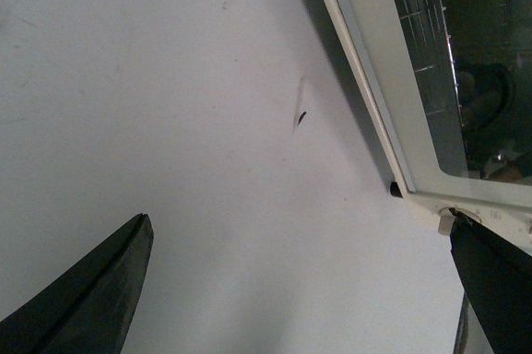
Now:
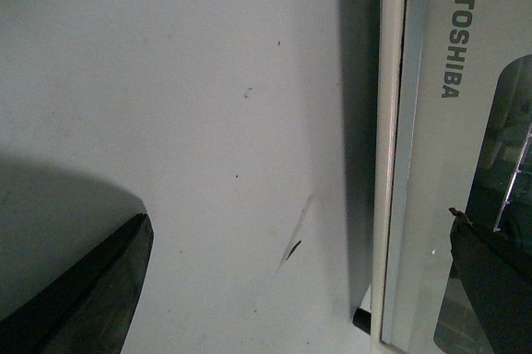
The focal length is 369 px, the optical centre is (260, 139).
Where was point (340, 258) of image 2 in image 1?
[352, 131]
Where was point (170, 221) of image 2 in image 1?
[201, 87]
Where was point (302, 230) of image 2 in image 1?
[304, 103]
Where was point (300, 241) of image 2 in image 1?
[305, 112]
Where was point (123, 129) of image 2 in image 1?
[159, 33]
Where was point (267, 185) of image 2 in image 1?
[261, 67]
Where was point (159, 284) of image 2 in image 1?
[208, 126]
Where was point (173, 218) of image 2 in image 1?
[203, 85]
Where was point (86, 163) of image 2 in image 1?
[147, 53]
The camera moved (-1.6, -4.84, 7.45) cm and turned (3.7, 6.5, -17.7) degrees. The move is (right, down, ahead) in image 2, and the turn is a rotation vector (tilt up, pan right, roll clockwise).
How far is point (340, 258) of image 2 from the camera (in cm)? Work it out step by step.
In image 1: (352, 131)
Lens distortion: small
Without the rotation = (352, 131) rotated by (-3.7, -6.5, 17.7) degrees = (304, 176)
Shift in y = 176 - 258 = -82 px
Pixels from centre = 176 - 139 = 37 px
Depth = (focal length * move down - pixels from centre * move ahead) / shift = (369 * (-4.84) - 37 * 7.45) / (-82) = (-1785.96 - 275.65) / (-82) = -2061.61 / (-82) = 25.1 cm
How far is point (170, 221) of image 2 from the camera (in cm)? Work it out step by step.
In image 1: (201, 87)
Lens distortion: small
Without the rotation = (201, 87) rotated by (-3.7, -6.5, 17.7) degrees = (174, 88)
Shift in y = 88 - 221 = -133 px
Pixels from centre = 88 - 139 = -51 px
Depth = (focal length * move down - pixels from centre * move ahead) / shift = (369 * (-4.84) - (-51) * 7.45) / (-133) = (-1785.96 - (-379.95)) / (-133) = -1406.01 / (-133) = 10.6 cm
